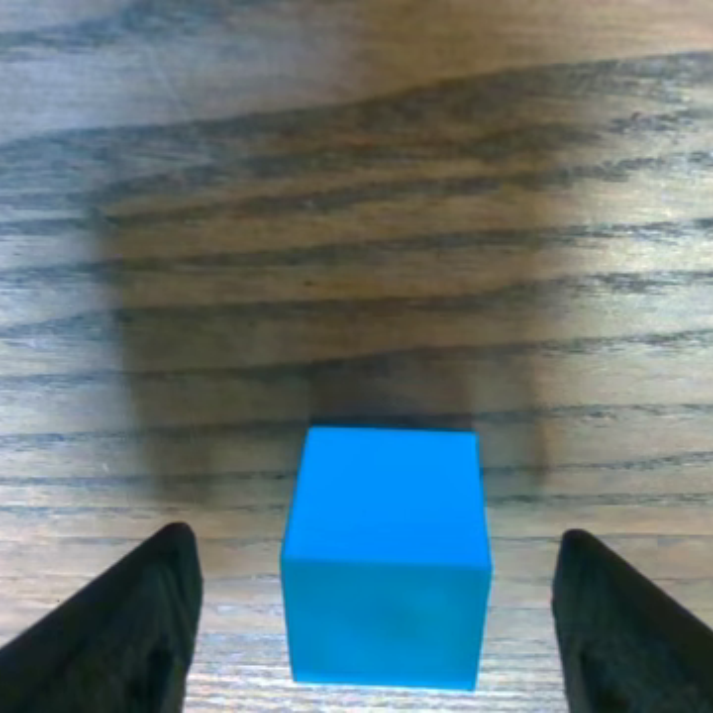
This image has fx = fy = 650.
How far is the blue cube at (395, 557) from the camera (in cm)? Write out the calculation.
True size ≈ 2.5 cm
Edge pixels: (281, 552), (489, 562)
Size in the image = √((489 − 281)² + (562 − 552)²) = 208 px
Depth = focal length × true size / size in the image = 650 × 2.5 / 208 = 7.8 cm
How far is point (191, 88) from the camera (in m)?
0.075
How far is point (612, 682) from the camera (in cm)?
7.6
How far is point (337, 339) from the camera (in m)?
0.091
